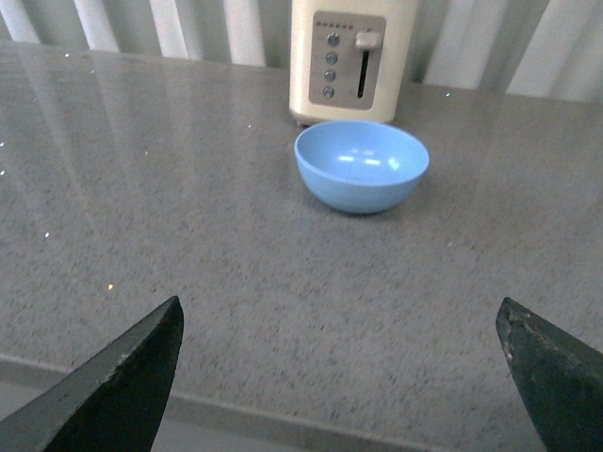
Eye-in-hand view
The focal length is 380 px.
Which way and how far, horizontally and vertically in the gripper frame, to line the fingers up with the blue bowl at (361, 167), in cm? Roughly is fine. right 6; down 8
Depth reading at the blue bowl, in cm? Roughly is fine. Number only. 43
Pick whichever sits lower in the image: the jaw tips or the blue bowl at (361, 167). the jaw tips
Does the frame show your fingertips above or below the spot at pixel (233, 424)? above
